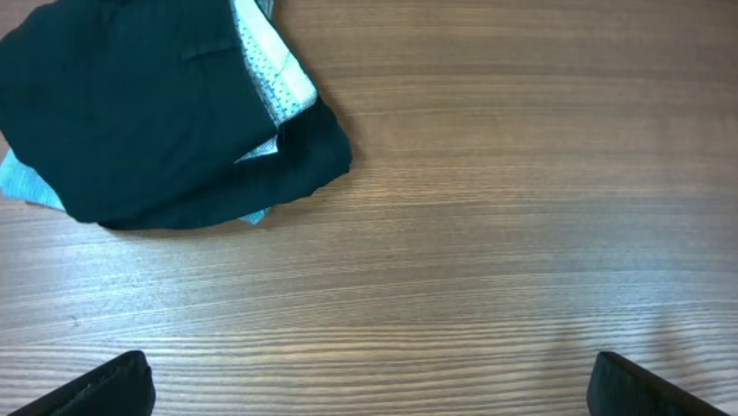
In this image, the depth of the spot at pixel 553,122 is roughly 51.4 cm.
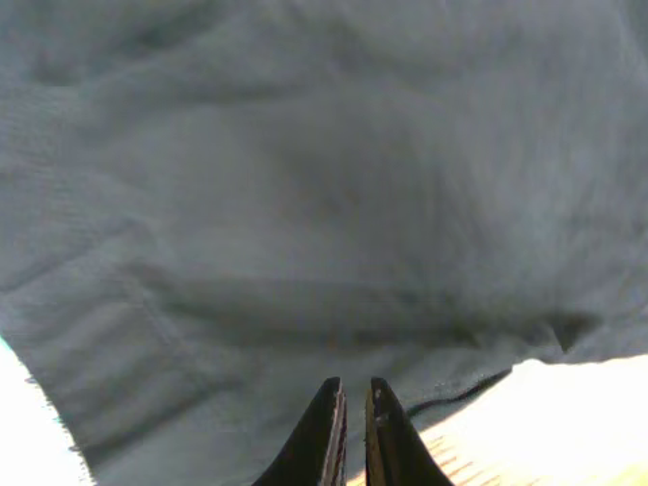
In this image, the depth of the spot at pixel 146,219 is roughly 16.8 cm.
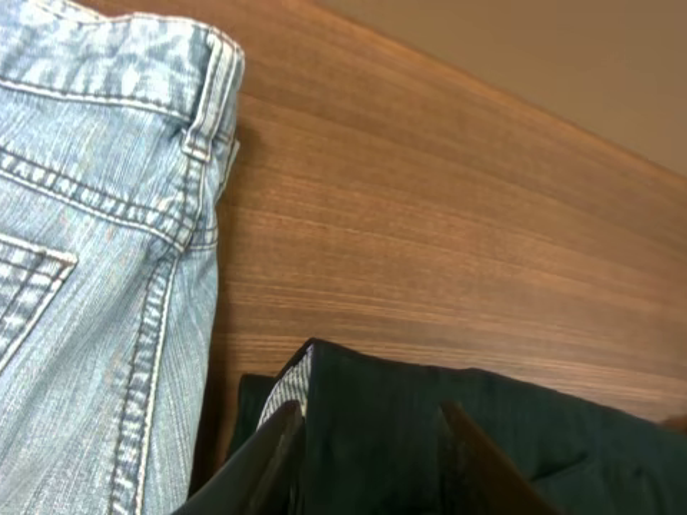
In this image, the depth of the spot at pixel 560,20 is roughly 31.6 cm.
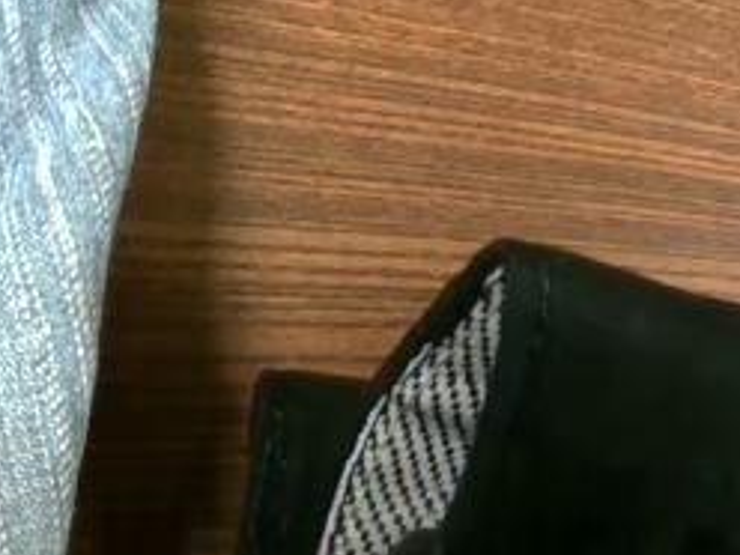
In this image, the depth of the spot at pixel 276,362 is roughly 13.5 cm.
